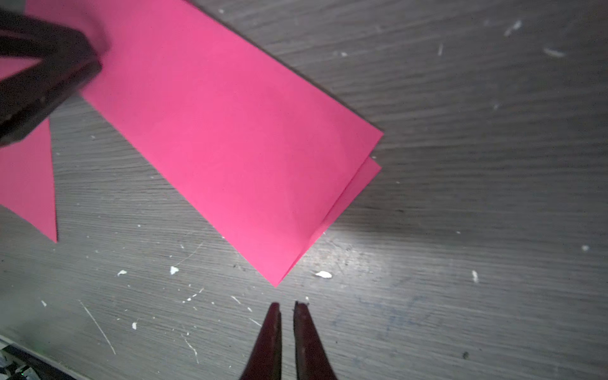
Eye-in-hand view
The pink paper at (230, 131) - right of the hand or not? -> No.
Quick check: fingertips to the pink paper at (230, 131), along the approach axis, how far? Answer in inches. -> 3.0
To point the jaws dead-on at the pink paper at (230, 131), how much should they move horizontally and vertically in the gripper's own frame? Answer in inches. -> left: 1.7, up: 2.3
